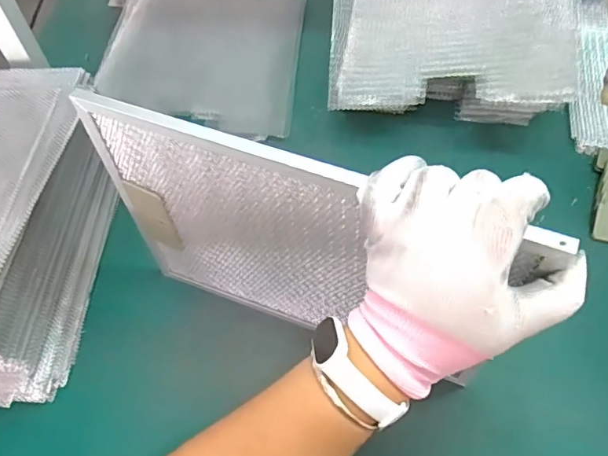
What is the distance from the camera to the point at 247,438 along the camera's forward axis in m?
0.31

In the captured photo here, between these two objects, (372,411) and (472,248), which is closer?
(472,248)

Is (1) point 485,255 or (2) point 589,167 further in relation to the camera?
(2) point 589,167

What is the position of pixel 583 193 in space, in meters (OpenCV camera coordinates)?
(0.328, -0.040, 0.598)

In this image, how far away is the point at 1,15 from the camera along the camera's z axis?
55.1 cm

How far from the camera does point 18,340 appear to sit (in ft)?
1.40

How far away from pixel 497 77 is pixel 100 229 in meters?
0.48

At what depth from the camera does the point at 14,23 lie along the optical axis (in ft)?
1.85

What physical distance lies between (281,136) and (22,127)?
0.30 meters

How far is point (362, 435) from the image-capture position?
0.31 meters

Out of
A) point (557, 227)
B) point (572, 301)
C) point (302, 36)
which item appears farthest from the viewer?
point (302, 36)

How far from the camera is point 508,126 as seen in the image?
67.3 cm

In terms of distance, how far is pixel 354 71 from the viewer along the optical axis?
23.68 inches

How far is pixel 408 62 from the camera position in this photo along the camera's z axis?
59.5cm

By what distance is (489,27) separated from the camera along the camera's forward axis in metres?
0.60

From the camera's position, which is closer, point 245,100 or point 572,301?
point 572,301

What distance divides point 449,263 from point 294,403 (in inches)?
5.24

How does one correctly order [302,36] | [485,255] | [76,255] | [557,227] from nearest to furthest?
[485,255], [76,255], [557,227], [302,36]

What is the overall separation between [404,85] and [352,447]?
0.41 m

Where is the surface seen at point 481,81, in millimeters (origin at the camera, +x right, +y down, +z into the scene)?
(197, -162, 563)

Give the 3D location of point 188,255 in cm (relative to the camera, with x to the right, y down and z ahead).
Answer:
(-11.2, 2.7, 48.1)

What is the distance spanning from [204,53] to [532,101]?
1.572ft

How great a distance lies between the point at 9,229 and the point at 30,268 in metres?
0.04
